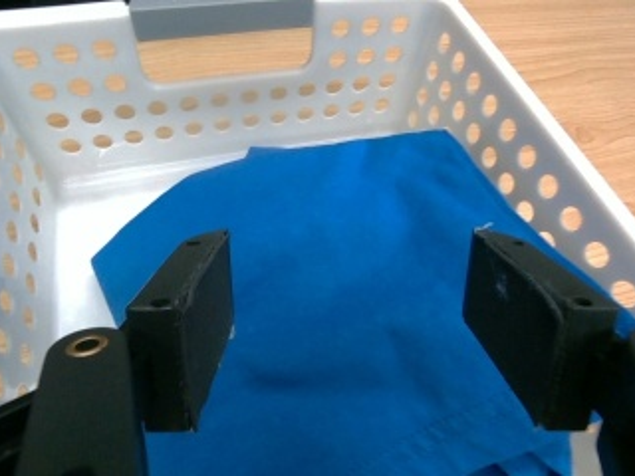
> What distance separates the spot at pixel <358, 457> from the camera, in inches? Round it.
5
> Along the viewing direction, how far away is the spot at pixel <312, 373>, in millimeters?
148
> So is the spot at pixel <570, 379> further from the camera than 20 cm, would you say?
no
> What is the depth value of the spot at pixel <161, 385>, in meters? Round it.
0.07
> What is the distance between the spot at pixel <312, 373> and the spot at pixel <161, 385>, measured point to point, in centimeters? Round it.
8
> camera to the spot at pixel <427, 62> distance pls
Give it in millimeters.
218
